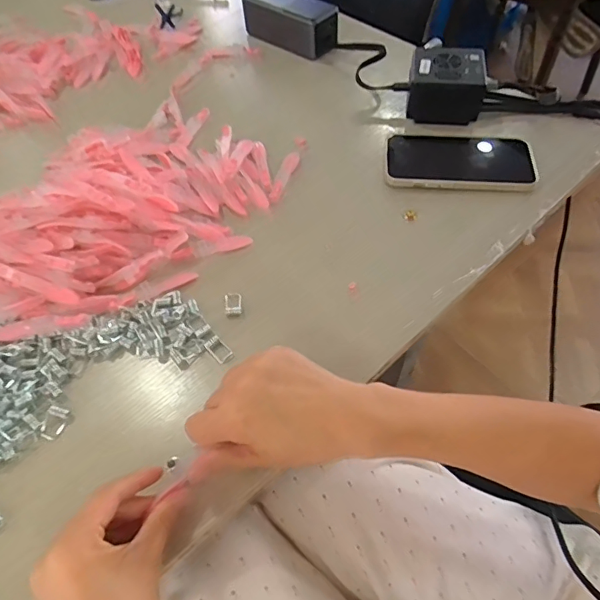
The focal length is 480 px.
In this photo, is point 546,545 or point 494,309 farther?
point 494,309

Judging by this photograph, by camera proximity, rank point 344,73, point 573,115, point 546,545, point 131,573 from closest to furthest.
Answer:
point 131,573
point 546,545
point 573,115
point 344,73

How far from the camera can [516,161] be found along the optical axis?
0.469 metres

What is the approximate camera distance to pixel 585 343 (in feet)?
3.996

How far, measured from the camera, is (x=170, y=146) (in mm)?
520

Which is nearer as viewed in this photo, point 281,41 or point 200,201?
point 200,201

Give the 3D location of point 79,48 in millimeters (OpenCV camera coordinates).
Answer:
(-289, -329, 627)

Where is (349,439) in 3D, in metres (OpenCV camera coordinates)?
(0.031, 0.087, 0.298)

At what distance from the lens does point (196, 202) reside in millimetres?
461

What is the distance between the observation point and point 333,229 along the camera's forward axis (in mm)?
458

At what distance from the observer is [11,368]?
14.71 inches

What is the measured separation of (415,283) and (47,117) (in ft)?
1.565

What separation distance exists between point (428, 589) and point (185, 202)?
38.8 cm

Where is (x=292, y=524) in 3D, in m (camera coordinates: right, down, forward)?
(-0.006, 0.176, 0.376)

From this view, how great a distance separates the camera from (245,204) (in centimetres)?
47.2

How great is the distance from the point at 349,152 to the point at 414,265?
0.477 ft

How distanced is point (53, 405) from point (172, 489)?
0.407 ft

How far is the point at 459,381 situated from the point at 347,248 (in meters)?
0.831

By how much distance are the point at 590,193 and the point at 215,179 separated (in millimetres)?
1335

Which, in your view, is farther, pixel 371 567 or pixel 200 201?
pixel 200 201

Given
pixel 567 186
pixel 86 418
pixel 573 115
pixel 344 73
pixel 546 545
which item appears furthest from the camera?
pixel 344 73

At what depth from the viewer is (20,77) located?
597 millimetres

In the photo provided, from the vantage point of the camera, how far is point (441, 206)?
0.449 metres
